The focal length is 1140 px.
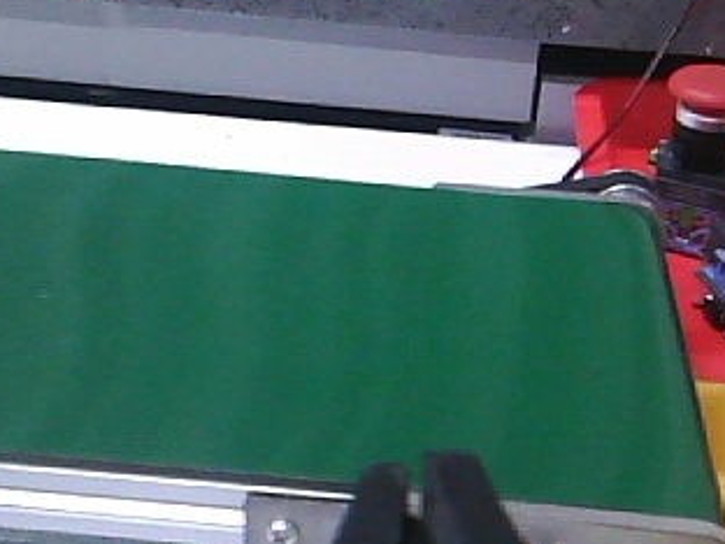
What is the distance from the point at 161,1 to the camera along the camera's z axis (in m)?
0.562

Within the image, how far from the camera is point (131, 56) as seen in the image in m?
0.597

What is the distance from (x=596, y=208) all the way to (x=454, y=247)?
0.186 feet

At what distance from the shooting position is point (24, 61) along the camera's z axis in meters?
0.607

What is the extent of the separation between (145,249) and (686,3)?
308 mm

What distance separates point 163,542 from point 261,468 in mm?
31

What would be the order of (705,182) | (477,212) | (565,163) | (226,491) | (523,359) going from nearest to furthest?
(226,491), (523,359), (477,212), (705,182), (565,163)

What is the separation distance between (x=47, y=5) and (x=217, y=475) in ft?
1.267

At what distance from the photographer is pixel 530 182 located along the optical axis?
1.806ft

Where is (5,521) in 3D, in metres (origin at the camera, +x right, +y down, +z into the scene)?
(-0.083, 0.058, 0.275)

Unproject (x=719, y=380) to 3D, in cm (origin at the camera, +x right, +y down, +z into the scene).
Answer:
(11.5, 3.5, 36.6)

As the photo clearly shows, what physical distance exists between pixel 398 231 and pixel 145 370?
100 millimetres

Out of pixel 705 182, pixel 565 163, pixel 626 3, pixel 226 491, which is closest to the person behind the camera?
pixel 226 491

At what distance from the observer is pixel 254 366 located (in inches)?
11.81

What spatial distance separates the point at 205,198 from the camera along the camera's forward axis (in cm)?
37.3

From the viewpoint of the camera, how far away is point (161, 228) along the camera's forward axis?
1.172ft

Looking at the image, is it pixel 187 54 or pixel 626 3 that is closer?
pixel 626 3

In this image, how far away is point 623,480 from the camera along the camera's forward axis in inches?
10.53

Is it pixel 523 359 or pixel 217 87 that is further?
pixel 217 87

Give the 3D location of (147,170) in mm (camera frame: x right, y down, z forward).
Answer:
(-72, -34, 388)

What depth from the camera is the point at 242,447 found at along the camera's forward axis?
273 mm

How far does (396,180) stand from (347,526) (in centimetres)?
45.5

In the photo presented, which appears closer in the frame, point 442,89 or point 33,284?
point 33,284
